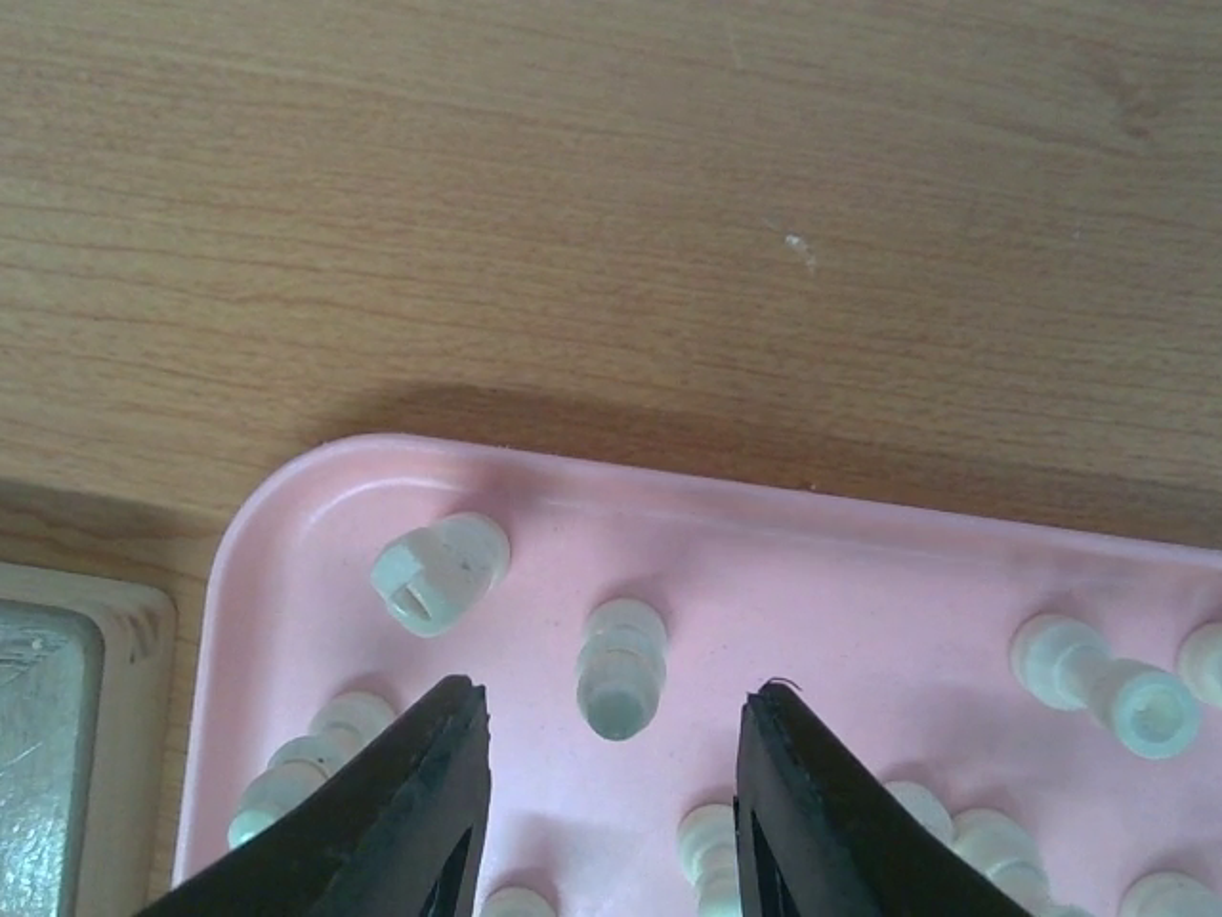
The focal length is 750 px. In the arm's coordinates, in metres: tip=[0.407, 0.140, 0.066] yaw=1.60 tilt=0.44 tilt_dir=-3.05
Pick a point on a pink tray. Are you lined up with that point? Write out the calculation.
Pink tray: at (888, 610)
Spot straight below the gripper: (622, 693)
Offset right in the image ≈ 0.050 m
Offset up in the image ≈ 0.004 m
Image right, in the arm's axes = (cos(yaw), sin(yaw)) = (cos(1.60), sin(1.60)) = (-0.029, 1.000)
Image up, in the arm's axes = (-sin(yaw), cos(yaw)) = (-1.000, -0.029)
Move = offset right × image right + offset up × image up = 0.050 × (-0.029, 1.000) + 0.004 × (-1.000, -0.029) = (-0.005, 0.050) m
New position = tip + move = (0.407, 0.140) + (-0.005, 0.050) = (0.402, 0.190) m
Length of the move = √((-0.005)² + 0.050²) = 0.050 m
Lined up (within 0.02 m)? 0.050 ≥ 0.02, so no
